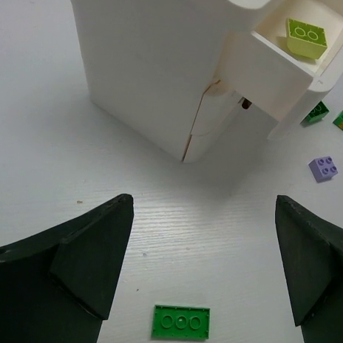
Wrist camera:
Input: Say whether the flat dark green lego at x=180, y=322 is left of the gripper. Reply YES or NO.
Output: YES.
